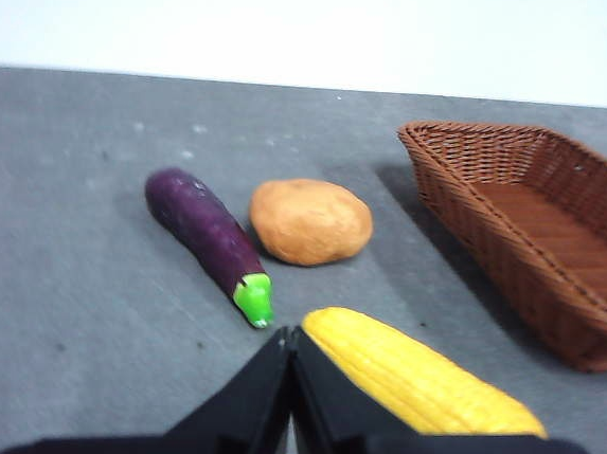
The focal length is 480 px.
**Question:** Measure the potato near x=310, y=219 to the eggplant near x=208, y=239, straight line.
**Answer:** 7 cm

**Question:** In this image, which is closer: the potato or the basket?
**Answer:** the potato

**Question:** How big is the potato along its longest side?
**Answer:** 9 cm

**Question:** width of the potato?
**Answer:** 6 cm

